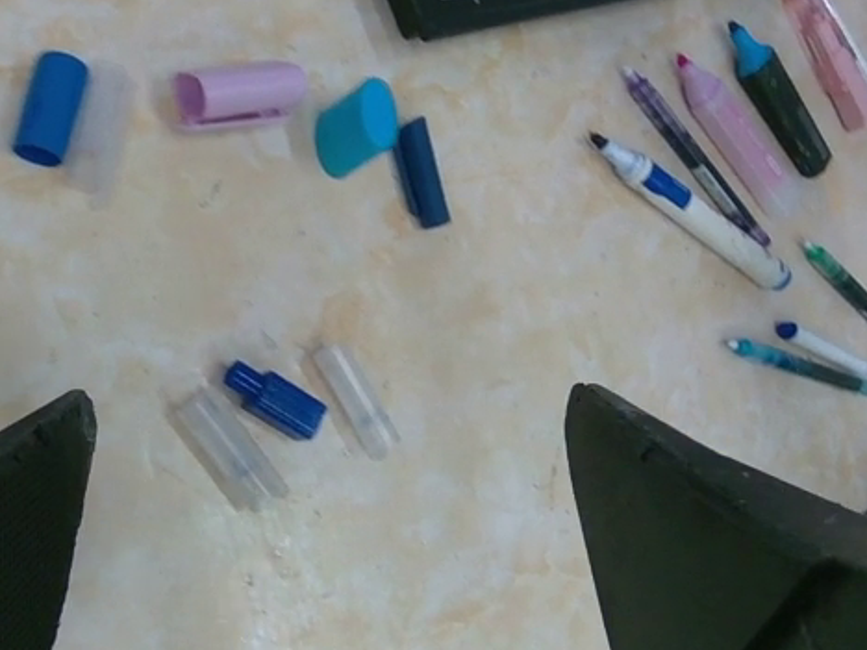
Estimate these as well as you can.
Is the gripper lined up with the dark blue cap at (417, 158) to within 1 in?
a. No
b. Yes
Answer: a
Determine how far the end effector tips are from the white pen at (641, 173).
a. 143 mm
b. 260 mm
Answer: b
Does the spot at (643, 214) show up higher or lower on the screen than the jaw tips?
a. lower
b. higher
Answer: b
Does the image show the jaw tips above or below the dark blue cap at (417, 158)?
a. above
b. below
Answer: b
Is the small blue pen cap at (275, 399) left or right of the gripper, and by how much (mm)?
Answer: left 19 mm
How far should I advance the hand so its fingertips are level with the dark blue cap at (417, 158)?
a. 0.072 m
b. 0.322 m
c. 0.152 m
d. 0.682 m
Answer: c
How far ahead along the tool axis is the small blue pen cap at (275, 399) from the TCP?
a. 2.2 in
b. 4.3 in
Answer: a
